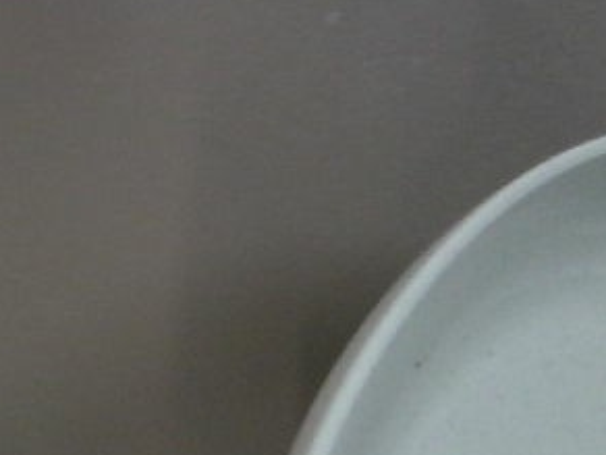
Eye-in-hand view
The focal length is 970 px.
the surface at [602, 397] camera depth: 21.7 centimetres
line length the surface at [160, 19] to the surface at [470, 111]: 8.7 centimetres
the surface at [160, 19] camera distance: 22.2 centimetres
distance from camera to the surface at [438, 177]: 25.8 centimetres
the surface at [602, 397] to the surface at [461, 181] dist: 6.9 centimetres
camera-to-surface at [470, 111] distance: 26.1 centimetres
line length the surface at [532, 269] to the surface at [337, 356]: 6.2 centimetres
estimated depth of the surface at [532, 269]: 20.2 centimetres
